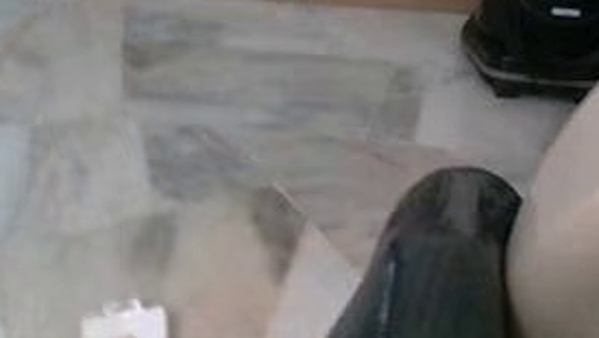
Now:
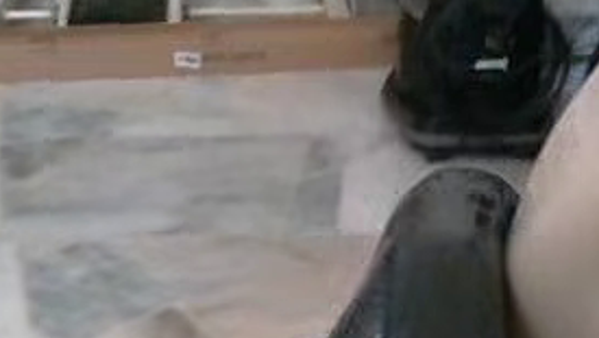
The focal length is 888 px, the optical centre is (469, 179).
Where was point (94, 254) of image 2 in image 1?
[204, 136]
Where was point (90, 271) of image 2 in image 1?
[200, 149]
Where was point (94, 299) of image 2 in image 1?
[205, 171]
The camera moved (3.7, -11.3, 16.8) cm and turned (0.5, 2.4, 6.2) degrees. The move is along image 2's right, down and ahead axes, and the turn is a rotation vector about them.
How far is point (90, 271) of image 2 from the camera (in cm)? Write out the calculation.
Match in image 1: (200, 149)
Lens distortion: small
Corrected for the turn = (200, 149) rotated by (-0.5, -2.4, -6.2) degrees = (158, 188)
Parallax in y = 188 - 271 = -83 px
Pixels from centre = 188 - 179 = 9 px
Depth = (focal length * move down - pixels from centre * move ahead) / parallax = (888 * (-11.3) - 9 * 16.8) / (-83) = (-10034.4 - 151.2) / (-83) = -10185.6 / (-83) = 122.7 cm
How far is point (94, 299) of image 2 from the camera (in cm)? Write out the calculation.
Match in image 1: (205, 171)
Lens distortion: small
Corrected for the turn = (205, 171) rotated by (-0.5, -2.4, -6.2) degrees = (165, 210)
Parallax in y = 210 - 299 = -89 px
Pixels from centre = 210 - 179 = 31 px
Depth = (focal length * move down - pixels from centre * move ahead) / parallax = (888 * (-11.3) - 31 * 16.8) / (-89) = (-10034.4 - 520.8) / (-89) = -10555.2 / (-89) = 118.6 cm
